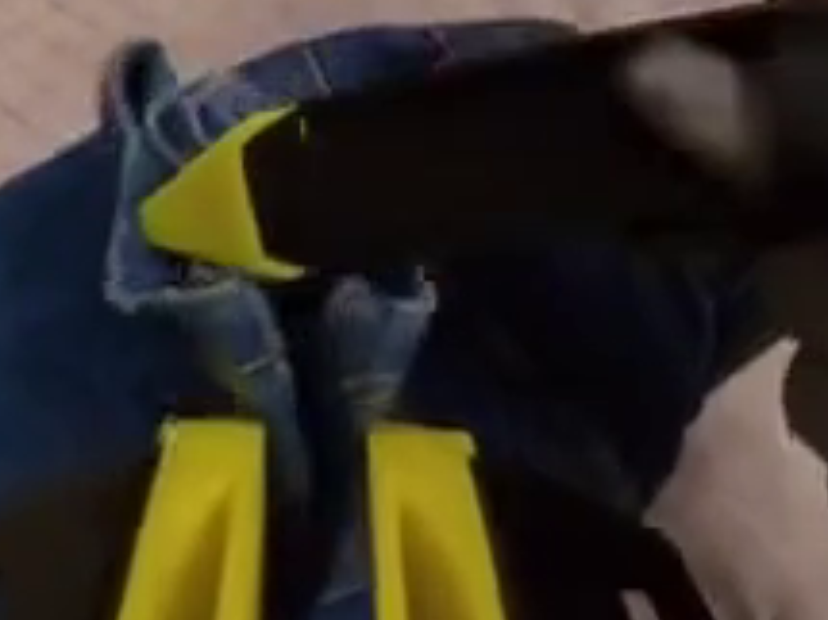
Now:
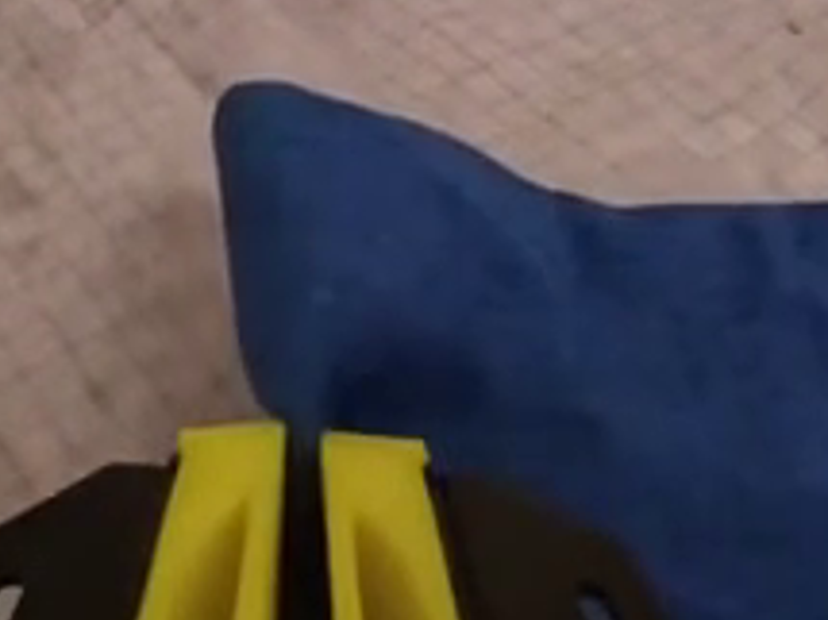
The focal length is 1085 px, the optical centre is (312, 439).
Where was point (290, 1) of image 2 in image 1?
out of view
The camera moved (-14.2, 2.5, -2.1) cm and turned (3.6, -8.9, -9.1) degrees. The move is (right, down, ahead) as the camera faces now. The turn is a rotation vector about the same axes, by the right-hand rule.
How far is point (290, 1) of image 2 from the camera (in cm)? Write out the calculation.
Match in image 1: out of view, so can't triangulate
Depth by eye ≈ 51.1 cm
